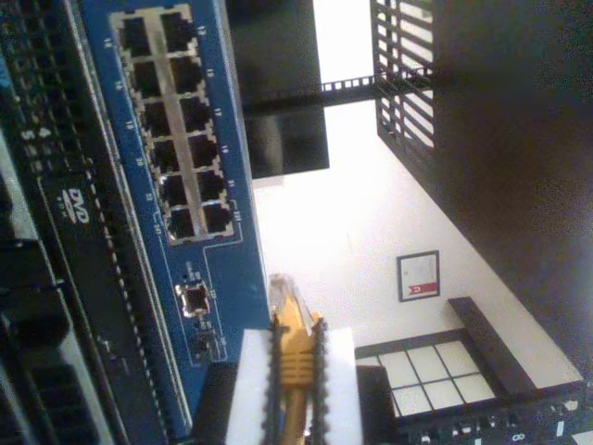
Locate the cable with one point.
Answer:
[295,349]

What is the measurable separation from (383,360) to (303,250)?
2.602 ft

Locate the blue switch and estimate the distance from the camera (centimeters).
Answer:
(175,139), 21.1 centimeters

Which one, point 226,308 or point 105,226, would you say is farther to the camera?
point 226,308

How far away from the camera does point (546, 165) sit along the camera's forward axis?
29.3 cm

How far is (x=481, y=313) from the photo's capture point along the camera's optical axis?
3.252 meters

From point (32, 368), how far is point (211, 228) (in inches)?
3.47

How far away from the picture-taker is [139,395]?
0.243 metres

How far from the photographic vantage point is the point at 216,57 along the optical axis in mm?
200

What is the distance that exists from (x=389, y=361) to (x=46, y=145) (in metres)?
3.136

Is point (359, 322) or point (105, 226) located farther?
point (359, 322)

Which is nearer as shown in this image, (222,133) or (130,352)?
(222,133)

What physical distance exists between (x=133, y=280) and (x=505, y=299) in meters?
3.289

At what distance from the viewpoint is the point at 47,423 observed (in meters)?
0.234

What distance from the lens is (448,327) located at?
3.267 meters

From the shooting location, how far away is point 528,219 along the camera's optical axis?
1.051 ft

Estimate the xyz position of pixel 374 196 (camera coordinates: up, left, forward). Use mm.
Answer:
(126, -372, 2931)

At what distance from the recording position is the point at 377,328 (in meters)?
3.206

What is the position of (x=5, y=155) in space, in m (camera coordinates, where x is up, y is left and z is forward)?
(0.022, 0.100, 0.190)
